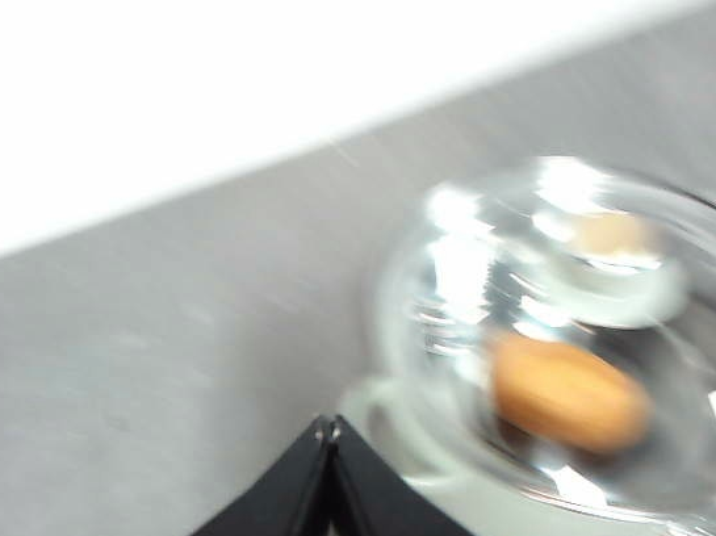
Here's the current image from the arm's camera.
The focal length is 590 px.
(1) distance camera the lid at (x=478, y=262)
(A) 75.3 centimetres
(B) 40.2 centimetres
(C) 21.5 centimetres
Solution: (B) 40.2 centimetres
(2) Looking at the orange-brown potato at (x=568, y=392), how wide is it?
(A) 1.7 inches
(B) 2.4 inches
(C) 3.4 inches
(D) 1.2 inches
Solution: (B) 2.4 inches
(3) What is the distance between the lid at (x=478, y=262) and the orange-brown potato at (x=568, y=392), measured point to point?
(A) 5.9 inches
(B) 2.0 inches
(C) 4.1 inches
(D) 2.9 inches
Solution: (C) 4.1 inches
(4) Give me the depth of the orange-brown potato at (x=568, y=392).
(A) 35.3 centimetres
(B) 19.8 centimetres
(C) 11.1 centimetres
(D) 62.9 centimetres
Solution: (A) 35.3 centimetres
